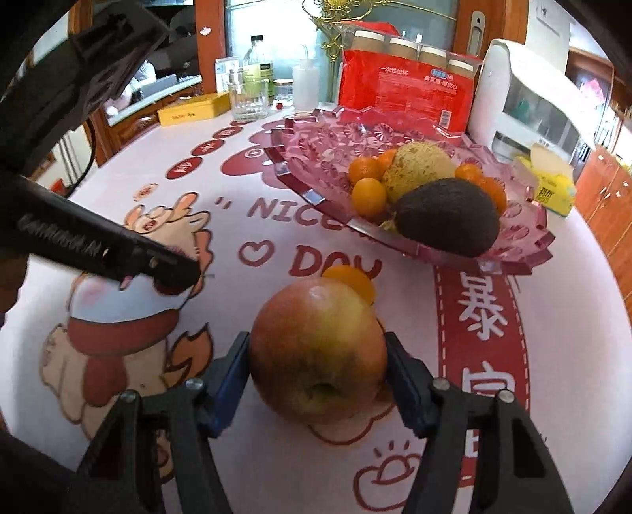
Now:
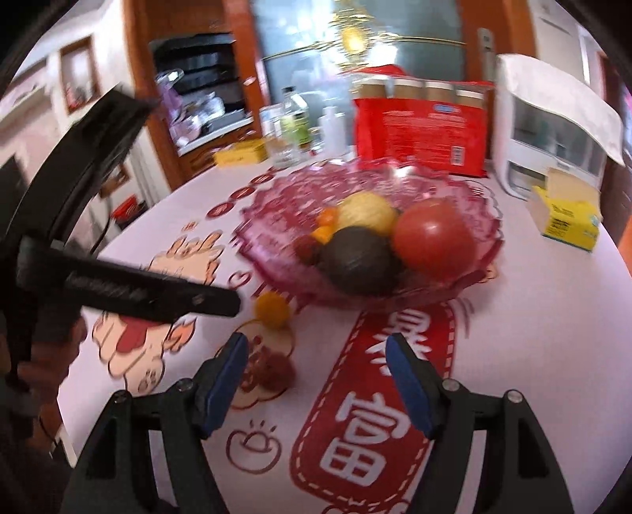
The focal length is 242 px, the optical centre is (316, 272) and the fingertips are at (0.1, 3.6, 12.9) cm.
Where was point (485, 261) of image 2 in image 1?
[544, 223]
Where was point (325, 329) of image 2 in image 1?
[409, 302]
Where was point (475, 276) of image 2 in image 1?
[547, 238]
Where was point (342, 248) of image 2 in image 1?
[447, 200]
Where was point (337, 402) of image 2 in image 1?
[457, 383]
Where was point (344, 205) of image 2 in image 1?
[406, 154]
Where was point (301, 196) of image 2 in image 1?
[320, 142]
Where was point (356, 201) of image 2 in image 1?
[421, 151]
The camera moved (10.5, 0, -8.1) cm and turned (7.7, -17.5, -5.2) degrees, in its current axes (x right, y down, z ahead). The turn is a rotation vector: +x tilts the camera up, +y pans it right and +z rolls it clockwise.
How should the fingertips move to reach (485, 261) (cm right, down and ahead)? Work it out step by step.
Match in image 1: (544, 223)
Lens distortion: too large to triangulate
Depth ≈ 15.6 cm
Right of the camera ≈ 13.2 cm
Down from the camera ≈ -0.9 cm
From the fingertips = (right, down, depth) - fingertips = (13.2, -0.9, 15.6) - (0.1, 3.6, 12.9) = (13.1, -4.5, 2.7) cm
Between the fingers? no
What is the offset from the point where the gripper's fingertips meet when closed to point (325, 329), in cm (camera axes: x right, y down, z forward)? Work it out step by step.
Match in image 1: (409, 302)
Lens distortion: small
Without the rotation = (409, 302) rotated by (-7.7, 17.5, 5.2) degrees = (508, 360)
Shift in x = 508 - 325 = 183 px
Pixels from centre = 508 - 316 = 192 px
Depth = (focal length × move right - pixels from centre × move ahead) / shift = (242 × 10.5 - 192 × (-8.1)) / 183 = (2541 - (-1555.2)) / 183 = 4096.2 / 183 = 22.4 cm
Right of the camera = (x - centre x) × depth / focal length = (325 - 316) × 22.4 / 242 = 0.8 cm
Down from the camera = (y - centre y) × depth / focal length = (329 - 272) × 22.4 / 242 = 5.3 cm
From the fingertips = (right, down, depth) - fingertips = (0.8, 5.3, 22.4) - (0.1, 3.6, 12.9) = (0.7, 1.7, 9.5) cm
Between the fingers? no
